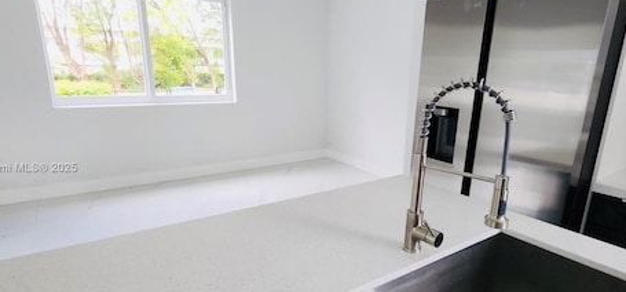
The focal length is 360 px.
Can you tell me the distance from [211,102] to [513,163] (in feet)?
11.4

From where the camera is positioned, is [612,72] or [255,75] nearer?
[612,72]

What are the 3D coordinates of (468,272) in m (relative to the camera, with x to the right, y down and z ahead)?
(0.46, 0.37, 1.01)

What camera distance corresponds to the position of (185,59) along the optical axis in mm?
4314

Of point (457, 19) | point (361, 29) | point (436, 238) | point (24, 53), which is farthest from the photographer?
point (361, 29)

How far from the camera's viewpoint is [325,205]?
1.25 m

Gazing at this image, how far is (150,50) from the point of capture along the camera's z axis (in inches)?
160

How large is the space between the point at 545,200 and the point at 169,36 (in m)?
3.97

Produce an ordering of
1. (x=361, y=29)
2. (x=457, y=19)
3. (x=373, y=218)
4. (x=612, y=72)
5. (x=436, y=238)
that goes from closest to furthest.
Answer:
(x=436, y=238)
(x=373, y=218)
(x=612, y=72)
(x=457, y=19)
(x=361, y=29)

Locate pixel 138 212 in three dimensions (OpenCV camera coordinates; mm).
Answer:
(-1559, 610, 3341)

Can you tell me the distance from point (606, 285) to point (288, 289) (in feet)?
2.66

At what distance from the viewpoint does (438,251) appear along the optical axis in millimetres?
923

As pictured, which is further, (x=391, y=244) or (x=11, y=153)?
(x=11, y=153)

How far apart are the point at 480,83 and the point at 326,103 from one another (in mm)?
4407

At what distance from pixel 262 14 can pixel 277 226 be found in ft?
12.9

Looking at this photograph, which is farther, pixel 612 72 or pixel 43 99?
pixel 43 99

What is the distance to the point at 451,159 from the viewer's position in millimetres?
2282

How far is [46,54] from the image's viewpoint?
3.56 m

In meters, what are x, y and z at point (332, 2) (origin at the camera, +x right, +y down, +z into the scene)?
(0.28, -1.89, 4.88)

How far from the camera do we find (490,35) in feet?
6.63

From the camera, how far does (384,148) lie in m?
4.26

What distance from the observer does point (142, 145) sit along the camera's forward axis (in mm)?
4113

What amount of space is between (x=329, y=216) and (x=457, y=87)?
559mm
